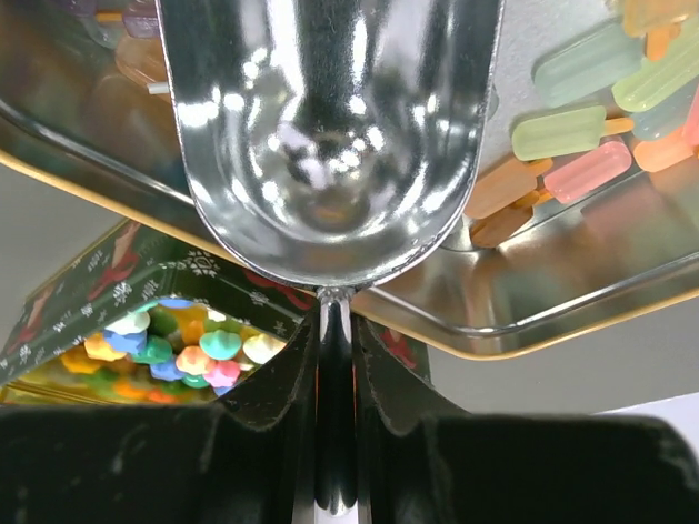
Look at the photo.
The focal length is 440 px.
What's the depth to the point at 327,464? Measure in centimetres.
9.5
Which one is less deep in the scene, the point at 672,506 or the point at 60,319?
point at 672,506
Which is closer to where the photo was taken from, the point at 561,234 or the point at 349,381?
point at 349,381
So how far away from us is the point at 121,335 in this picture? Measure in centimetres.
23.5
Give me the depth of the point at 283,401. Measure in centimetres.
7.9
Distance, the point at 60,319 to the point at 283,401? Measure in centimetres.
14.4
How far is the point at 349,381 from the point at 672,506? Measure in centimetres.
7.9
